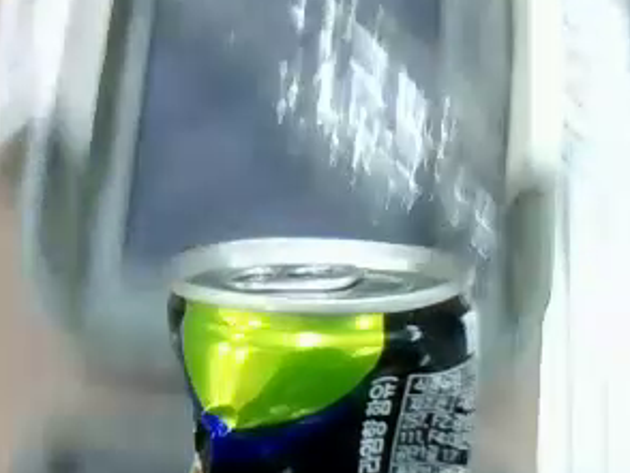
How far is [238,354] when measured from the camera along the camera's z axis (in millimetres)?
109

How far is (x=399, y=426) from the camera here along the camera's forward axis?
0.11m

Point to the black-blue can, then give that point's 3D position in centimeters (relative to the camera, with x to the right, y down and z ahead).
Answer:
[322,420], at (0.1, 2.6, 10.9)

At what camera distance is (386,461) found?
0.11 metres

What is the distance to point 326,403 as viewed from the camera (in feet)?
0.36

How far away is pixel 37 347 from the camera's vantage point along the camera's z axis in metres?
0.38

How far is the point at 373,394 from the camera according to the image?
0.359ft

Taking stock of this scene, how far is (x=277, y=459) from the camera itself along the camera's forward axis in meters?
0.11
